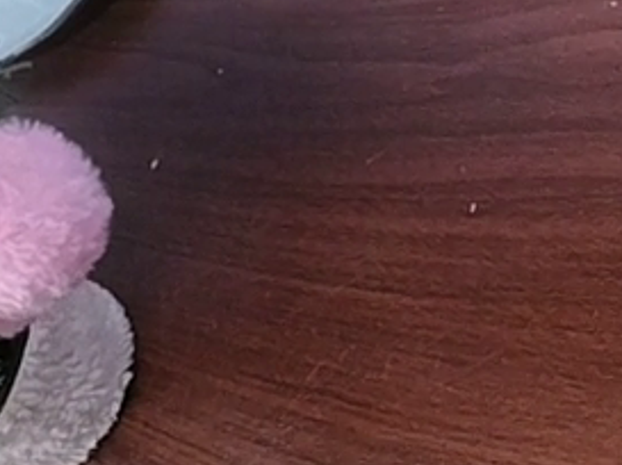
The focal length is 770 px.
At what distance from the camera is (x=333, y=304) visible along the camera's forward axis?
0.281 m

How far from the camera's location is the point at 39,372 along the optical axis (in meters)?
0.264

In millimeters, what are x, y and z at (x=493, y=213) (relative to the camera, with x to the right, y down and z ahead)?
(62, -6, 260)

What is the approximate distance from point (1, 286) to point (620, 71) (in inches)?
8.14

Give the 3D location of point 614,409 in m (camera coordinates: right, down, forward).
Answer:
(0.090, 0.055, 0.217)

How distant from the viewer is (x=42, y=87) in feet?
1.409

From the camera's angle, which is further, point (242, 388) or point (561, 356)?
point (242, 388)

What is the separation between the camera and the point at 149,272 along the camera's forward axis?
33.4 cm

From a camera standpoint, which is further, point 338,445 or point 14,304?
point 338,445

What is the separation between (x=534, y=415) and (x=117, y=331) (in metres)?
0.171

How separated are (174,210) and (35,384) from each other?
107 mm

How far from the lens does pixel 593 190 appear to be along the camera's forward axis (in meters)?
0.242

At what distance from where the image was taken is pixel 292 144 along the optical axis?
1.034ft

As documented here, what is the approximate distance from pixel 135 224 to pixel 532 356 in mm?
192

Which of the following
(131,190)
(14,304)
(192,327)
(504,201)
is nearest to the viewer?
(14,304)

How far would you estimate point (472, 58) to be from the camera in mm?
284

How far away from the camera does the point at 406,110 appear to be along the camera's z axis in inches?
11.49

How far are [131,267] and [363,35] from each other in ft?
0.473

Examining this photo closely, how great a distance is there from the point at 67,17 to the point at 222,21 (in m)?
0.132

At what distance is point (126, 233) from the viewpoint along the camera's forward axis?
350mm

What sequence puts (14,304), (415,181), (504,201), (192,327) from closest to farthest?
(14,304) < (504,201) < (415,181) < (192,327)

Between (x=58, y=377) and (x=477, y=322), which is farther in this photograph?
(x=58, y=377)

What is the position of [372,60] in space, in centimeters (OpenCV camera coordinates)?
(2.5, -7.0, 30.9)
